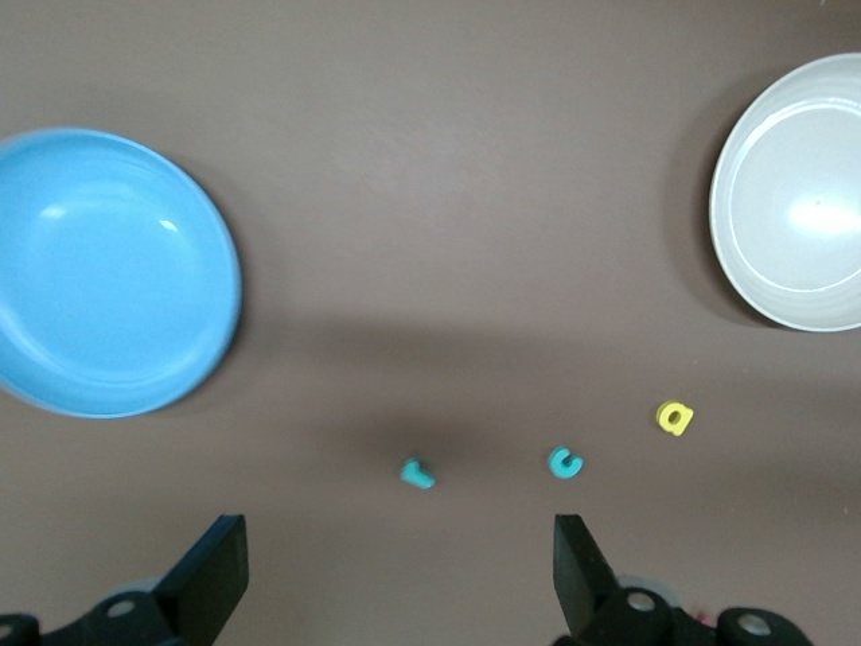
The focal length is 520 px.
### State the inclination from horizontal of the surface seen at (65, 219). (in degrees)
1

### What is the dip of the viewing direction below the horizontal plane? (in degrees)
81

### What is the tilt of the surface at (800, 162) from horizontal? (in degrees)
4

